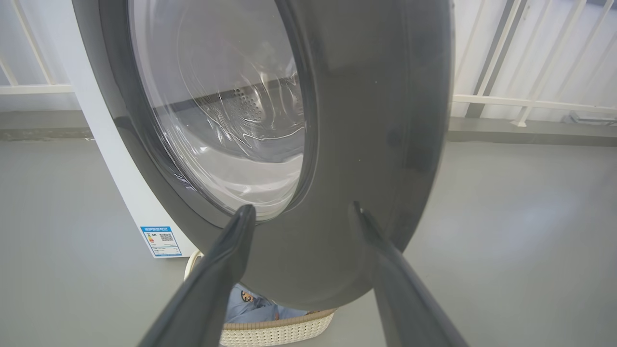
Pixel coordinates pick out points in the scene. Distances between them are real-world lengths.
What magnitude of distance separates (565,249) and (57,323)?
1321mm

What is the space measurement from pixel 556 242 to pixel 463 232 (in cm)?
29.6

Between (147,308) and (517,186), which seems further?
(517,186)

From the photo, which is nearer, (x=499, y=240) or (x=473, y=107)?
(x=499, y=240)

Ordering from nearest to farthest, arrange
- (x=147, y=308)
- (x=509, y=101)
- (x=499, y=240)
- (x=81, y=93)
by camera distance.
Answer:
1. (x=81, y=93)
2. (x=147, y=308)
3. (x=499, y=240)
4. (x=509, y=101)

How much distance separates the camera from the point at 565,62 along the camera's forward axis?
1225mm

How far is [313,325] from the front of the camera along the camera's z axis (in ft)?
1.308

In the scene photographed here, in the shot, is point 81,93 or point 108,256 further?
point 108,256

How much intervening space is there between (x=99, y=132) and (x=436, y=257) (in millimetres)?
816

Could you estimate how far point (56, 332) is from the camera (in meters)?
0.441

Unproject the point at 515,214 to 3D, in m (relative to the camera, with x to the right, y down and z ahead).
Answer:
(0.737, 0.161, 0.830)

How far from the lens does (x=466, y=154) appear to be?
1.209m

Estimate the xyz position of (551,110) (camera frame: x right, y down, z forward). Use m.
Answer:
(1.478, -0.358, 1.392)

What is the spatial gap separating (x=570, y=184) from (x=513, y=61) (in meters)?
0.690

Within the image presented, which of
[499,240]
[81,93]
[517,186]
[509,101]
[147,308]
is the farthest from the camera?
[509,101]

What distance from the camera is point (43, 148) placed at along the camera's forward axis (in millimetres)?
1056

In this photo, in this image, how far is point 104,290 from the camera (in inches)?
20.62

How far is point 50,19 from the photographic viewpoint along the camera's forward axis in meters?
0.307

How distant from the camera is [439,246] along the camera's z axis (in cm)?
68.8

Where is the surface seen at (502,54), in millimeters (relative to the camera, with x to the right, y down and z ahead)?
(1030, -606, 1229)

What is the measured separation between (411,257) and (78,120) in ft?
5.172

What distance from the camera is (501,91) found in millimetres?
1337

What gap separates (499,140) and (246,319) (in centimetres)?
160.9
